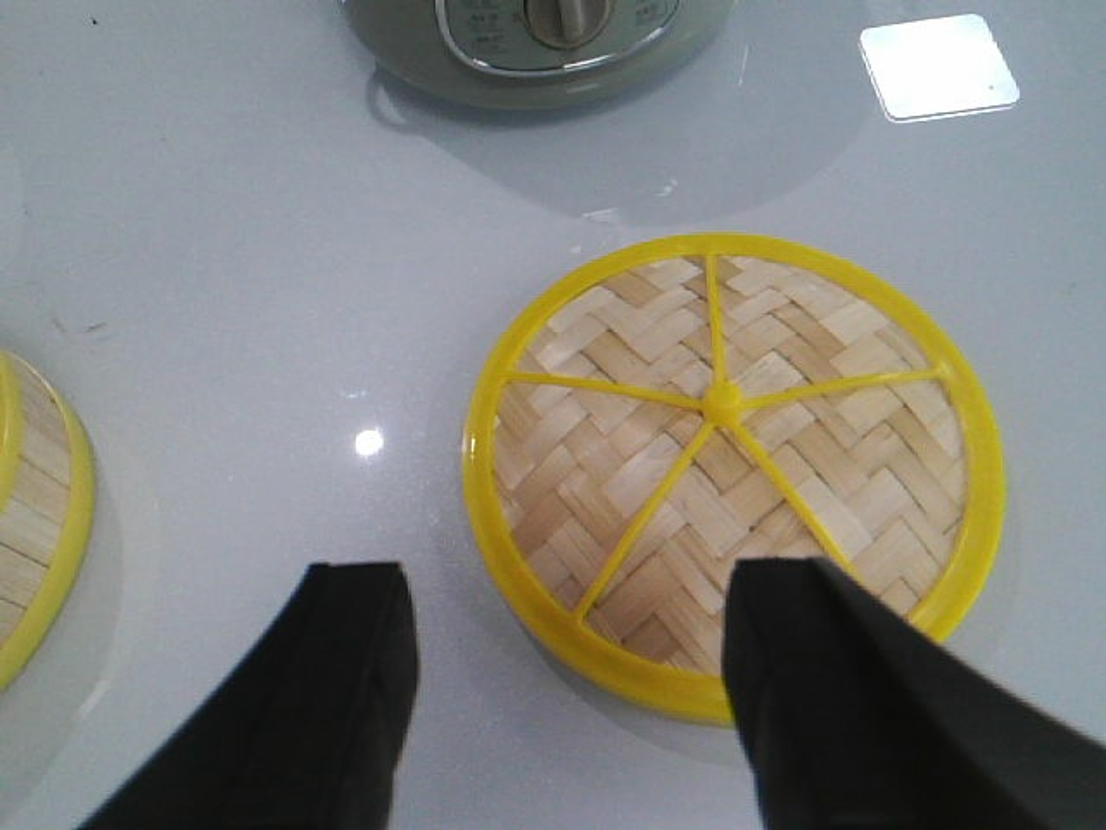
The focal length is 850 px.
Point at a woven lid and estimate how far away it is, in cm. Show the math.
Pixel: (709, 402)
Edge pixels: (486, 559), (968, 370)
Size in pixels = √((968 − 486)² + (559 − 370)²) = 518 px
Physical size ≈ 21.6 cm
Distance from the camera = focal length × physical size ÷ size in pixels = 850 × 21.6 ÷ 518 = 35.4 cm
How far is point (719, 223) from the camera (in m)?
0.440
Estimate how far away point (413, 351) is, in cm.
41.9
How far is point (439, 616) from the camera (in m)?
0.352
